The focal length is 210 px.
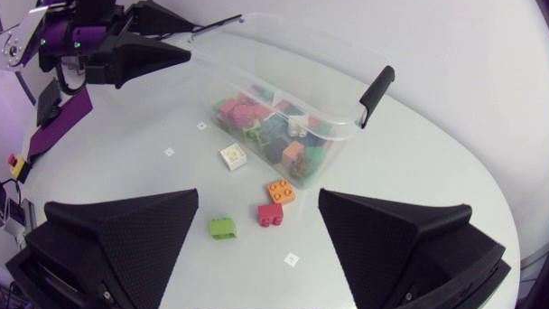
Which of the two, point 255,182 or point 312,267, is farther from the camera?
point 255,182

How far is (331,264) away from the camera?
24.7cm

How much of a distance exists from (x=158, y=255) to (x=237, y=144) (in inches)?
11.05

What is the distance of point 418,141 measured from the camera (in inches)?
14.89

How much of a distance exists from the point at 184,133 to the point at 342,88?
0.30m

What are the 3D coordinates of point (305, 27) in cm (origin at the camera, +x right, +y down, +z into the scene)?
(5.5, -20.7, 28.9)

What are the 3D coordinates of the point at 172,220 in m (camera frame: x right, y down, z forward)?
(-0.041, 0.027, 0.074)

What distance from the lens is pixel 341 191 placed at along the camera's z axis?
31.3cm

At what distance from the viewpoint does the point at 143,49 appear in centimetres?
14.1

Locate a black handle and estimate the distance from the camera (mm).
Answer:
(376,92), 176 mm

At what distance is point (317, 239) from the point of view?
0.882ft

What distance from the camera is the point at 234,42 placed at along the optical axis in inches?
13.14

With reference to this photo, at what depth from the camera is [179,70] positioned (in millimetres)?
524

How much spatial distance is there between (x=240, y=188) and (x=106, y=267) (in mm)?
283

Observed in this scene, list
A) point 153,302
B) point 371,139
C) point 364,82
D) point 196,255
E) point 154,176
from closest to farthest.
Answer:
point 153,302 < point 196,255 < point 364,82 < point 154,176 < point 371,139

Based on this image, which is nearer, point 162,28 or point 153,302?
point 153,302

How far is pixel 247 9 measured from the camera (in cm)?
56.5

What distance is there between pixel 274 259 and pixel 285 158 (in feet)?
0.46
